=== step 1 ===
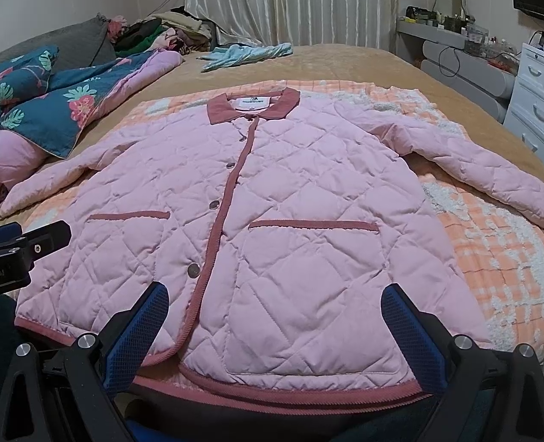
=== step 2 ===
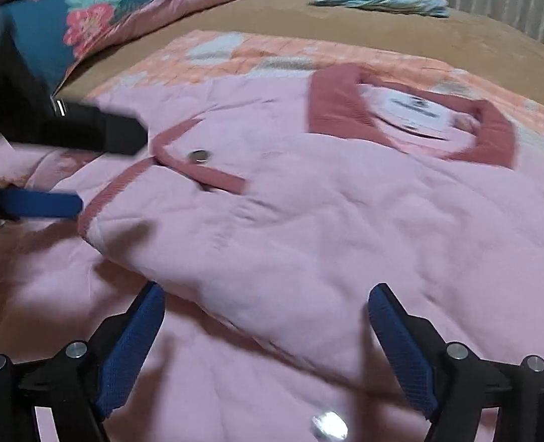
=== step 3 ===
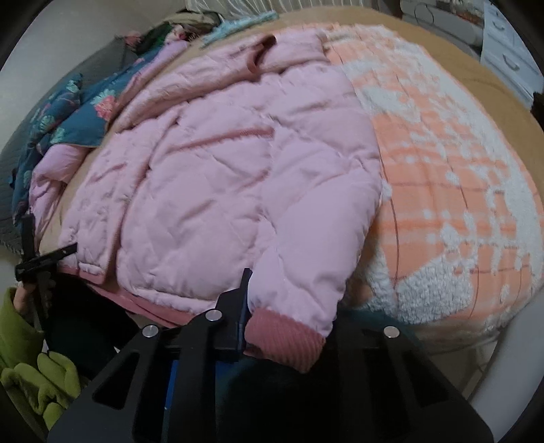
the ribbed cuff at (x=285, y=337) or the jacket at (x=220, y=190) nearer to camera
the ribbed cuff
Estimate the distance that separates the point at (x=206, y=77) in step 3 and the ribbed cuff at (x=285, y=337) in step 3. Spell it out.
forty centimetres
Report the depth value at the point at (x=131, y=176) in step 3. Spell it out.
twenty-four centimetres
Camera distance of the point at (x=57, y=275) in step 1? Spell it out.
twenty-five centimetres
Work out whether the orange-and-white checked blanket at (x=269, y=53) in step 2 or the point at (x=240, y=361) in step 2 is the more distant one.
the orange-and-white checked blanket at (x=269, y=53) in step 2
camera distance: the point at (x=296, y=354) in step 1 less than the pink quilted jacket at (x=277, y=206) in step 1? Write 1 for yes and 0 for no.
1
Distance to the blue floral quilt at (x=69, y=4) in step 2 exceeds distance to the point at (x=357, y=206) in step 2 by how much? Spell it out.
twenty-six centimetres
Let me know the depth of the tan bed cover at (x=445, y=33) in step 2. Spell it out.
sixty centimetres
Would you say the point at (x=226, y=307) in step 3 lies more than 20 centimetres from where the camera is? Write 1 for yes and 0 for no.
0
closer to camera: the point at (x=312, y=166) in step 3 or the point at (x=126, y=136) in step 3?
the point at (x=312, y=166) in step 3
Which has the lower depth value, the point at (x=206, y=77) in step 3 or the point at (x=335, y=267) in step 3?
the point at (x=335, y=267) in step 3
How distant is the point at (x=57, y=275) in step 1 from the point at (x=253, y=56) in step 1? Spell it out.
one hundred twenty-three centimetres
